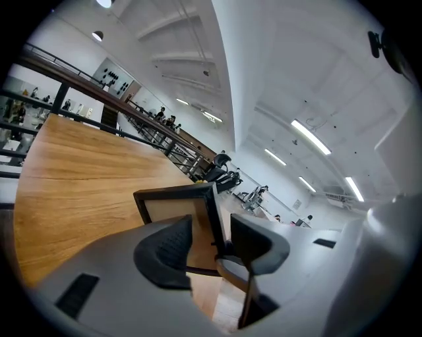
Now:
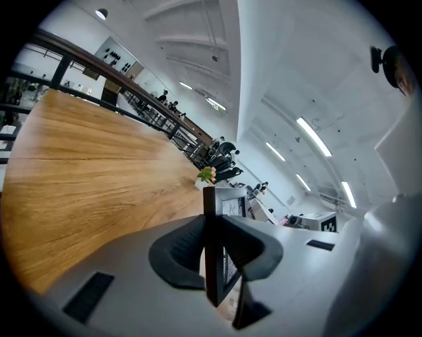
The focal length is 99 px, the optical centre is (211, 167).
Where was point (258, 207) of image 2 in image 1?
[263, 214]
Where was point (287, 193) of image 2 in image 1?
[293, 197]
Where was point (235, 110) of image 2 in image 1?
[230, 120]
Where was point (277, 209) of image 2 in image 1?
[284, 215]
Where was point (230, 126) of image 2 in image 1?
[228, 137]
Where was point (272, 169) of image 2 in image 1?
[274, 175]
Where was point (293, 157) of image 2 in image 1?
[293, 160]
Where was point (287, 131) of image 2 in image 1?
[284, 136]
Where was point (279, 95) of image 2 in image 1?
[272, 101]
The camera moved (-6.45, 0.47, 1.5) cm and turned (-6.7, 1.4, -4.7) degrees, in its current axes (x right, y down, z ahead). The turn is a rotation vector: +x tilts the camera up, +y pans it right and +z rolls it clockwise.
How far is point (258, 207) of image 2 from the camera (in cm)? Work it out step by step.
Match in image 1: (263, 214)
Lens distortion: too large to triangulate
Estimated depth ≈ 223.6 cm
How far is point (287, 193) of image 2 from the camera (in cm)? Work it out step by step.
Match in image 1: (293, 197)
Lens distortion: too large to triangulate
Estimated depth ≈ 485.2 cm
